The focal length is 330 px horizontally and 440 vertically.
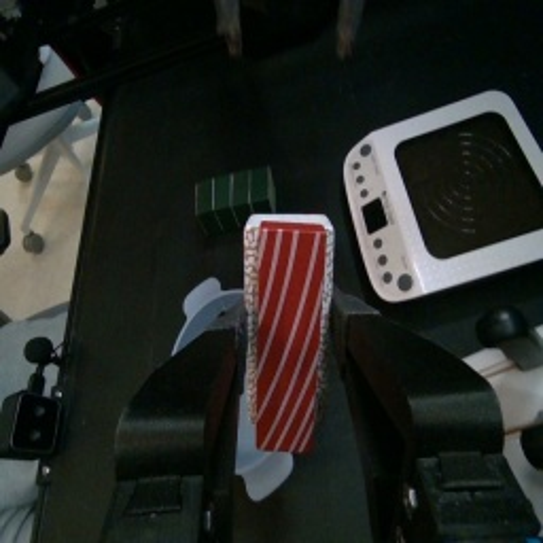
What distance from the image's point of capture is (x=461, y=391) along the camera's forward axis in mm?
74

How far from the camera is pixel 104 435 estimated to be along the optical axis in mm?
363

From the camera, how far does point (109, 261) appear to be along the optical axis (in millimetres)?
443

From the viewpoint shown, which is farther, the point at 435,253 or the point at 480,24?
the point at 480,24

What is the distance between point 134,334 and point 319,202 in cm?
24.7

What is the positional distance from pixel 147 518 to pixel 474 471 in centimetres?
6.8

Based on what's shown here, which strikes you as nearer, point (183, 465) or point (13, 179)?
point (183, 465)

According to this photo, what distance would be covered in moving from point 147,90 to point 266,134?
10.09 inches

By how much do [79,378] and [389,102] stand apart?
457mm

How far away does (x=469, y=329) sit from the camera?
0.964 ft

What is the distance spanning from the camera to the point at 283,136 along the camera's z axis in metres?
0.44

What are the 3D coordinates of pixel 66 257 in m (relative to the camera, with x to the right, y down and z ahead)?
(-0.882, -0.039, 1.411)

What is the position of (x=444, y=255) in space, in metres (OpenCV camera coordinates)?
(0.155, -0.010, 0.300)

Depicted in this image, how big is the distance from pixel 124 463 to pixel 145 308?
0.36 m

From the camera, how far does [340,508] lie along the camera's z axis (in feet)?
0.91

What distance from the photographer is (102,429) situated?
0.37 meters

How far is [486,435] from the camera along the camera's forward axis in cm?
7.1

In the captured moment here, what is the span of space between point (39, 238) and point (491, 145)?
1.70 m

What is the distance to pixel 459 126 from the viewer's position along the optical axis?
352 millimetres

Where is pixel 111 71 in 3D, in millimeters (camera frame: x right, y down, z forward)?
(-287, -265, 586)

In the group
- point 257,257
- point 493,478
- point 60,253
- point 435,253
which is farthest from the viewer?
point 60,253

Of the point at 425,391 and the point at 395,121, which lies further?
the point at 395,121

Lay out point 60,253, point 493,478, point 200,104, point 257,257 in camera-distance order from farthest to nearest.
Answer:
1. point 60,253
2. point 200,104
3. point 257,257
4. point 493,478
